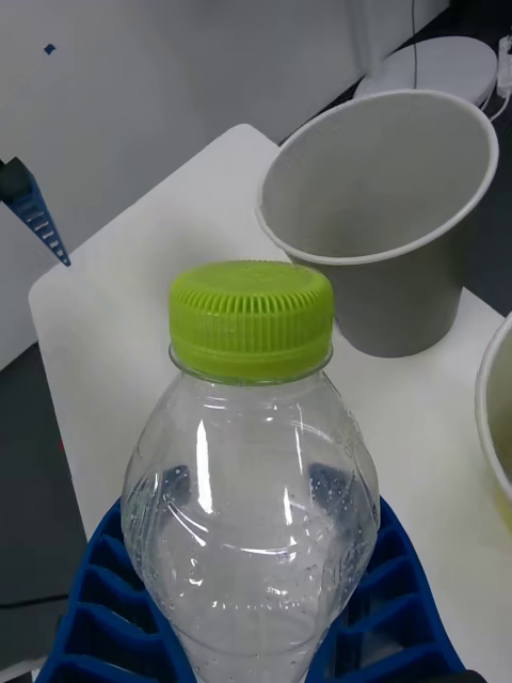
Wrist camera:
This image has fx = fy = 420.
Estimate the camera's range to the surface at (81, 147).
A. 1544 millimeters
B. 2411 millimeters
A. 1544 millimeters
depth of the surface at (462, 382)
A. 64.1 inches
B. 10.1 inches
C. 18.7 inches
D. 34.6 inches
C. 18.7 inches
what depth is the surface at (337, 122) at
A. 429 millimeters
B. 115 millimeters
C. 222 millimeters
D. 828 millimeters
A. 429 millimeters
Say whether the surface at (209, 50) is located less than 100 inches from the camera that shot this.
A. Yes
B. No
A. Yes
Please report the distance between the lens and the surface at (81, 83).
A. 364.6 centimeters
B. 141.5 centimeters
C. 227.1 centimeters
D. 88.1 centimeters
B. 141.5 centimeters
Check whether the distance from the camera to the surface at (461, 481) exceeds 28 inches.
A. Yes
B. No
B. No
